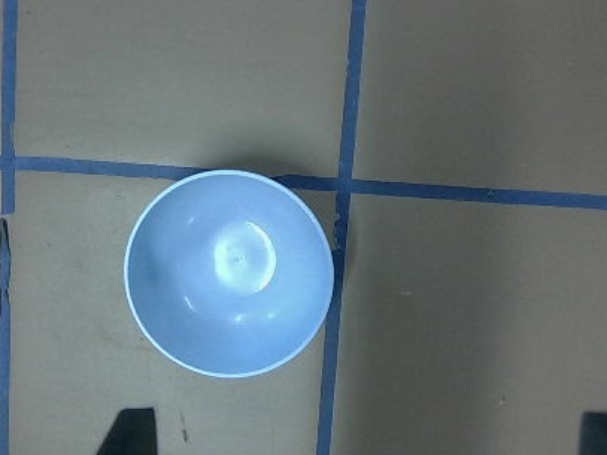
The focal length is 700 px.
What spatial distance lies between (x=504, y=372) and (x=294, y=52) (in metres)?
0.279

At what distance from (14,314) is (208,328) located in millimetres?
157

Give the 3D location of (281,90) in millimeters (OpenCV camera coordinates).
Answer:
(-16, -95, 478)

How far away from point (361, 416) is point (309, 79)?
10.10 inches

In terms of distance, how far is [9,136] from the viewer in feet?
1.620

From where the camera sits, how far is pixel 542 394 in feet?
1.732

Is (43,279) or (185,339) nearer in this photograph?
(185,339)

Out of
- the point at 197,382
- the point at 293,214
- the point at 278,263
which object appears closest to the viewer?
the point at 293,214

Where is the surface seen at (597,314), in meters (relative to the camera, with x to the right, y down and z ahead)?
(0.212, 0.062, 0.509)

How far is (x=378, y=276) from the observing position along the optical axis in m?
0.510

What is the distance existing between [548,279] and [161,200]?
277 mm

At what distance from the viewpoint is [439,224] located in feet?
1.631

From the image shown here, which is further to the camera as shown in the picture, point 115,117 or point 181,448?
point 181,448

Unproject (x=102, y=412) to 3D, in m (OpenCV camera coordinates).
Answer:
(-0.157, 0.144, 0.546)

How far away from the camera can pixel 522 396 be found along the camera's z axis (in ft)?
1.733

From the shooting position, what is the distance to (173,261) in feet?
1.591

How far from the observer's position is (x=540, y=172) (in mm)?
484

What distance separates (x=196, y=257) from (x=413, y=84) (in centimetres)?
19.3

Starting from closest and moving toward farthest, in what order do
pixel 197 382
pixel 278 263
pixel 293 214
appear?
pixel 293 214 < pixel 278 263 < pixel 197 382

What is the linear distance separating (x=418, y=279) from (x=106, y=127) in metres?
0.248

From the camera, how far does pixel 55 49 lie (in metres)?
0.477

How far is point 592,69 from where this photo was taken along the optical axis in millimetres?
465

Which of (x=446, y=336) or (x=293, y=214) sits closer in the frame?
(x=293, y=214)
